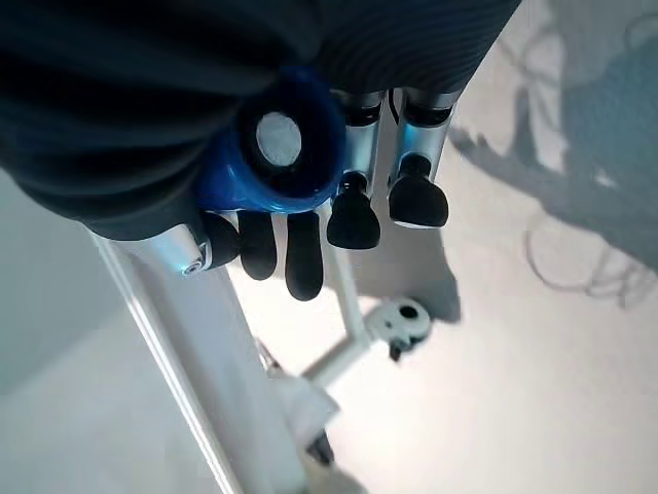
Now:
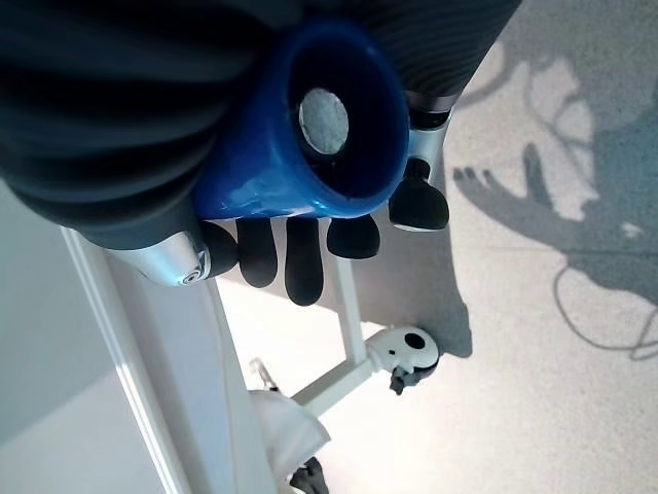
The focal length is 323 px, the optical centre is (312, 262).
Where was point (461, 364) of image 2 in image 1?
[451, 328]
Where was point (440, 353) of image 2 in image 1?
[432, 320]
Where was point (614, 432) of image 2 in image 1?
[592, 376]
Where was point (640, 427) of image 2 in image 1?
[615, 370]
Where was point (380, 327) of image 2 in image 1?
[377, 302]
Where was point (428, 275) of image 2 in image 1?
[416, 249]
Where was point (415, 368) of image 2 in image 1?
[411, 339]
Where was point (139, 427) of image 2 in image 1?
[180, 416]
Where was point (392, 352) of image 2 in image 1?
[388, 325]
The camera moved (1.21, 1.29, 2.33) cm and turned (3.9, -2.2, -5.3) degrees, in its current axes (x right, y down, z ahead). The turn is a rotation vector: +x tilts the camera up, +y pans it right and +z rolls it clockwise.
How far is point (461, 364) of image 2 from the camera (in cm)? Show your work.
Match in image 1: (451, 328)
Lens distortion: small
Corrected for the turn = (451, 328) rotated by (-3.9, 2.2, 5.3) degrees = (461, 366)
Parallax in y = 366 − 364 = 2 px, too small to triangulate
Depth ≈ 57.2 cm
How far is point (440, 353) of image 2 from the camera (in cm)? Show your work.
Match in image 1: (432, 320)
Lens distortion: small
Corrected for the turn = (432, 320) rotated by (-3.9, 2.2, 5.3) degrees = (441, 356)
Parallax in y = 356 − 353 = 3 px, too small to triangulate
Depth ≈ 59.3 cm
